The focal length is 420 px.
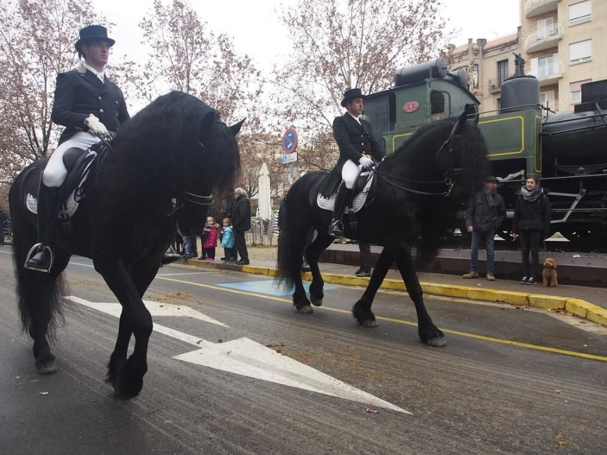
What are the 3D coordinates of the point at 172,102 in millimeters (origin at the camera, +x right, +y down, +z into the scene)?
(-846, -806, 2709)

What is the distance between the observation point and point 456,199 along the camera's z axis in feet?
14.9

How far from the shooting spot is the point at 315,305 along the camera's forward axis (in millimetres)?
6380

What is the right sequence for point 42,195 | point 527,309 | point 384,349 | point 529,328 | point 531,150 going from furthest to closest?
point 531,150
point 527,309
point 529,328
point 384,349
point 42,195

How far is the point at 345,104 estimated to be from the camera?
594 cm

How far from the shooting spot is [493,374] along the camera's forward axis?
3.52 m

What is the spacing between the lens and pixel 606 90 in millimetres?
9619

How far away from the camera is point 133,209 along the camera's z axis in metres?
2.72

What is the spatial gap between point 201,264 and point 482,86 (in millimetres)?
40816

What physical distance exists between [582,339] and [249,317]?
380 centimetres

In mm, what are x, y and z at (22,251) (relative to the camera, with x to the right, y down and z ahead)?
(-2613, 220, 3862)

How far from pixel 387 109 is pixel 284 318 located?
6.69 metres

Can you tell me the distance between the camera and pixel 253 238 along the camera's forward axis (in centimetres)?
1824

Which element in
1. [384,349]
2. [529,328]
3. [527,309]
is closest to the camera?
[384,349]

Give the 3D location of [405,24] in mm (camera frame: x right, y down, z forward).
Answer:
(4852, -9705, 20426)

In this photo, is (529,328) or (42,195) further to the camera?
(529,328)

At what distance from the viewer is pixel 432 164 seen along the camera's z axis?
477 centimetres

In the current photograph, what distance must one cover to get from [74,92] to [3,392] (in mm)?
2380

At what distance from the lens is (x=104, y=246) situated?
2.76 meters

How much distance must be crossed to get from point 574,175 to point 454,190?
6767 mm

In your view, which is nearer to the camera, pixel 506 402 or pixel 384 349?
pixel 506 402

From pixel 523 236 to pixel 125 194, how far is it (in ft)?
24.9

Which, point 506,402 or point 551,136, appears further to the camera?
point 551,136
